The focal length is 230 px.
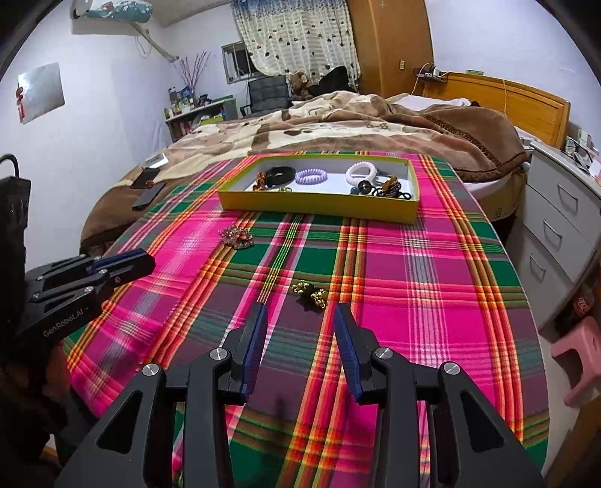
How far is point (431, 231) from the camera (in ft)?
0.795

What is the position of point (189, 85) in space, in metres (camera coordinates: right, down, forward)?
(-1.329, -2.023, 2.023)

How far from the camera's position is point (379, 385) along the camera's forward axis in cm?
6.6

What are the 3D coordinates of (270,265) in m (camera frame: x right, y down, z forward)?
(-0.029, 0.015, 0.237)

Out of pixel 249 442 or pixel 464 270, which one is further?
pixel 464 270

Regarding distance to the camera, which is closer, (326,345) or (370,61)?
(326,345)

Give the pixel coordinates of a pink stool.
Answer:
(589, 350)

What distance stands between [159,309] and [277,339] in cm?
13.6

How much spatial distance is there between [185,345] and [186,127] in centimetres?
276.5

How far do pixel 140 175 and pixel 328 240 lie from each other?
0.884m

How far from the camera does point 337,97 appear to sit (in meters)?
1.269

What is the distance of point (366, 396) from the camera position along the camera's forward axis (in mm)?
65

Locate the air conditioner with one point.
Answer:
(112,9)

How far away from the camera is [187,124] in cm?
214.9

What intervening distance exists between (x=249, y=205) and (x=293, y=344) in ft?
0.713

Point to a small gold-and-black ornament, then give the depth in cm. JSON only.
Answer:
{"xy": [309, 295], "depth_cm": 19.1}

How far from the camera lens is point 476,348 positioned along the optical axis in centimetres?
13.1

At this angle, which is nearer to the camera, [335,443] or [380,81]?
[335,443]

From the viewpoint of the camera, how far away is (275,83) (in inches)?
81.76

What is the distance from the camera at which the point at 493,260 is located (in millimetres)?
191
